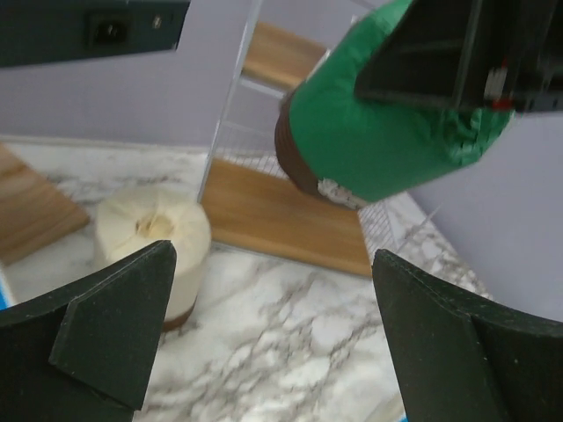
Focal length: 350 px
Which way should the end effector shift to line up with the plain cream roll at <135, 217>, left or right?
Confirmed: left.
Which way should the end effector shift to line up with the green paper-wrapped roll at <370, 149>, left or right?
Confirmed: right.
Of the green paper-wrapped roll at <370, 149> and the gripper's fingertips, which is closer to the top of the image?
The green paper-wrapped roll at <370, 149> is nearer the top of the image than the gripper's fingertips.
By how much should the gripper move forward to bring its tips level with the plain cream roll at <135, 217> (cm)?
13.2cm.
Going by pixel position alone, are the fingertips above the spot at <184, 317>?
Yes.
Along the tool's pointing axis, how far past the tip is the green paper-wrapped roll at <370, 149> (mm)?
81mm.
